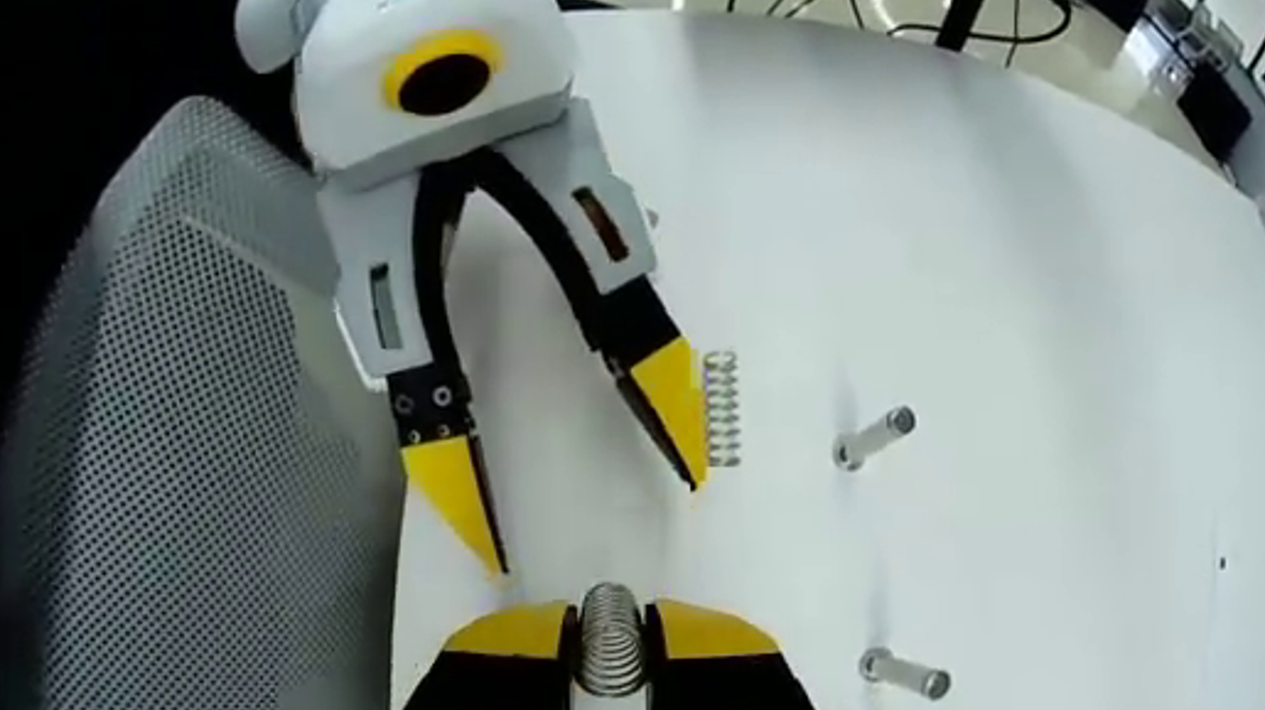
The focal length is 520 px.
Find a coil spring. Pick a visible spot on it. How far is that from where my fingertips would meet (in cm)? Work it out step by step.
Where the fingertips would meet: pixel (609, 614), depth ~ 12.5 cm
Coil spring: pixel (723, 399), depth ~ 23.7 cm
Ahead = object depth - fingertip depth = 23.7 - 12.5 = 11.2 cm
Right of the fingertips ~ 5.6 cm
Down from the fingertips ~ -5.1 cm
Distance = sqrt(ahead**2 + right**2 + down**2) = sqrt(11.2**2 + 5.6**2 + (-5.1)**2) = 13.5 cm
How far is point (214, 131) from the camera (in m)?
0.15
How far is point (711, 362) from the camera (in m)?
0.24
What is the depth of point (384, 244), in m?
0.14
